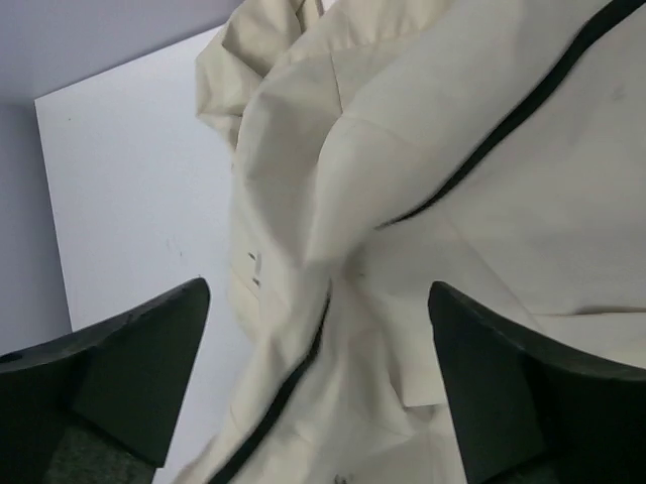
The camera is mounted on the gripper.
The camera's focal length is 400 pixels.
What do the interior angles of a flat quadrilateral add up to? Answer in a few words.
360 degrees
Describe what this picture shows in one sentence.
A rumpled cream-coloured piece of fabric with a dark stripe lies on a white surface, with a robot gripper's dark fingers reaching in from the bottom corners.
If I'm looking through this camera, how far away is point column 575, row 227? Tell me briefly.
Estimated at 0.262 m.
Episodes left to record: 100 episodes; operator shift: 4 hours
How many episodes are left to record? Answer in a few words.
100 episodes
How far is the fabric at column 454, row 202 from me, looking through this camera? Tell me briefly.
Estimated at 0.268 m.
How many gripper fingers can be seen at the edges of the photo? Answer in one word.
Two
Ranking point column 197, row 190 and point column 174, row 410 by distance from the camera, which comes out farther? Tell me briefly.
It would be point column 197, row 190.
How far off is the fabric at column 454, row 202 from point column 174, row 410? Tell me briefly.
0.213 m or so.
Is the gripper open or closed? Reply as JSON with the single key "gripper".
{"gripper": "open"}
